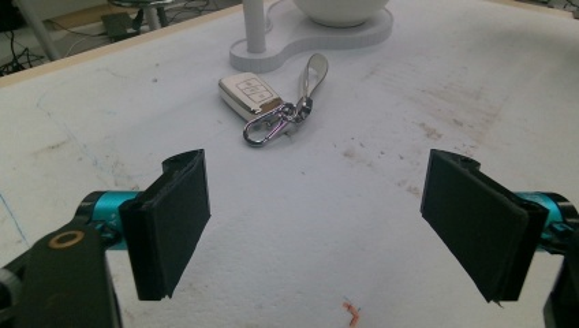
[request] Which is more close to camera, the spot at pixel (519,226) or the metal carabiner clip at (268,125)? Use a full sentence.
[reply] Between the spot at pixel (519,226) and the metal carabiner clip at (268,125), the lens is nearest to the spot at pixel (519,226).
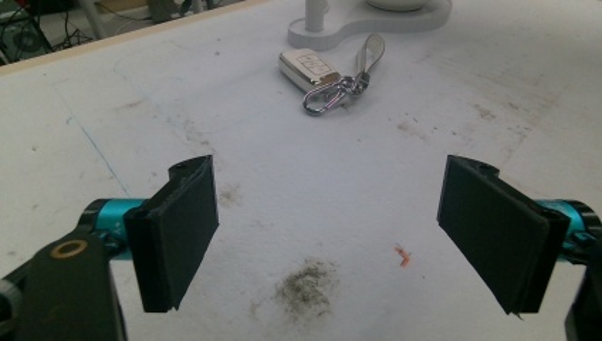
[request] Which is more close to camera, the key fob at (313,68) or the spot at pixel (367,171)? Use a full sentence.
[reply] Between the key fob at (313,68) and the spot at pixel (367,171), the lens is nearest to the spot at pixel (367,171).
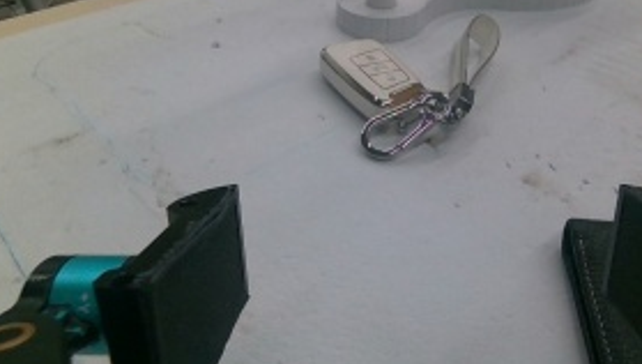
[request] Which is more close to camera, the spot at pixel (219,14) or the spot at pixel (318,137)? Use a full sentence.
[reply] Between the spot at pixel (219,14) and the spot at pixel (318,137), the lens is nearest to the spot at pixel (318,137).
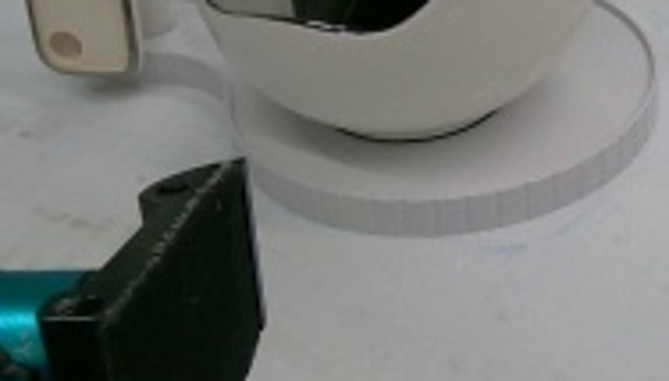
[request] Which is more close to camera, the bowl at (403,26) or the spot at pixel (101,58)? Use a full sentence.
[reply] Between the bowl at (403,26) and the spot at pixel (101,58), the lens is nearest to the bowl at (403,26).
